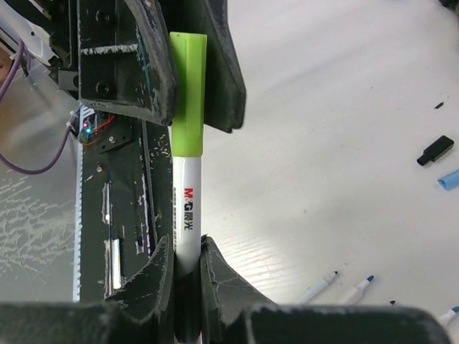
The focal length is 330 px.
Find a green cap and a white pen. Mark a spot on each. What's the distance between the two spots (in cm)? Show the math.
Green cap: pixel (188, 46), depth ≈ 10.2 cm
White pen: pixel (314, 289), depth ≈ 32.0 cm
Offset in the image plane ≈ 17.8 cm
Depth offset = 32.0 - 10.2 = 21.8 cm
Distance = √(offset in the image plane² + depth offset²) = √(17.8² + 21.8²) = 28.1 cm
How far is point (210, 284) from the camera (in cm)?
9.1
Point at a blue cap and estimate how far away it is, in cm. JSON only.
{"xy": [453, 179], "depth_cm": 30.4}
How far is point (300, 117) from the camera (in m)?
0.411
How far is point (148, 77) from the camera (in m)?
0.110
